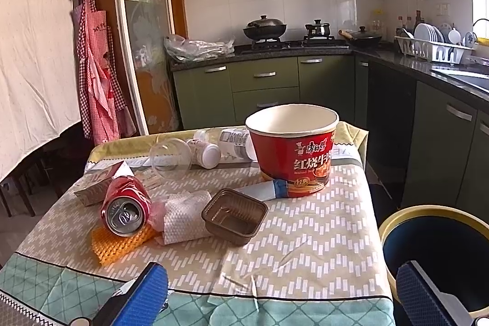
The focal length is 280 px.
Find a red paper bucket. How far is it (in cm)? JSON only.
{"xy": [292, 136], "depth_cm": 35.1}
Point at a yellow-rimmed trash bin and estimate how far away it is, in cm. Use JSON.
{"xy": [463, 255], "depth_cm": 40.9}
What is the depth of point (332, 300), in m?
0.259
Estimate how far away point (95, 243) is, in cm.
32.0
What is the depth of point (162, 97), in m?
1.667
